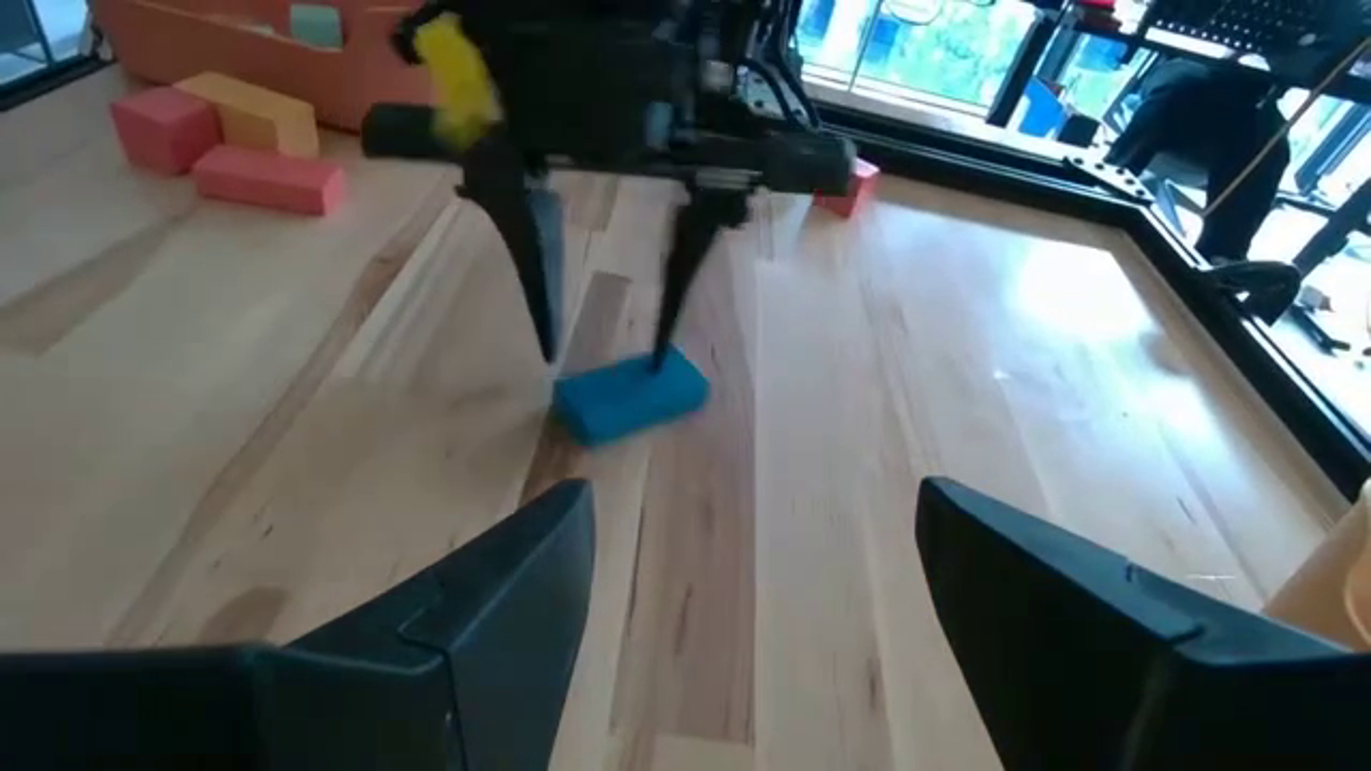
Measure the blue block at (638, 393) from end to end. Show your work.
Real size ≈ 6.4 cm
Endpoints: (560, 418), (699, 375)
Size in the image = √((699 − 560)² + (418 − 375)²) = 145 px
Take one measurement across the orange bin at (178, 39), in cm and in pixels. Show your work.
Real size ≈ 16.5 cm
Endpoints: (123, 65), (405, 65)
Size in the image = 405 − 123 = 282 px
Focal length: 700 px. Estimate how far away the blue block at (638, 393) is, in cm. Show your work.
Depth = focal length × real size ÷ size in the image = 700 × 6.4 ÷ 145 = 30.9 cm
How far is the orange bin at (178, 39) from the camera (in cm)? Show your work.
Depth = focal length × real size ÷ size in the image = 700 × 16.5 ÷ 282 = 41.0 cm
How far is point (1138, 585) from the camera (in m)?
0.069
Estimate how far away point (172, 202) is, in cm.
33.4
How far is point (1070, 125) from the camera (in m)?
2.267
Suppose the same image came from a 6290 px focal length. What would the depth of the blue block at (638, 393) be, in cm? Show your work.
Depth = focal length × real size ÷ size in the image = 6290 × 6.4 ÷ 145 = 277.6 cm
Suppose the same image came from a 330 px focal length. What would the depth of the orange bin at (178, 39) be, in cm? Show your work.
Depth = focal length × real size ÷ size in the image = 330 × 16.5 ÷ 282 = 19.3 cm
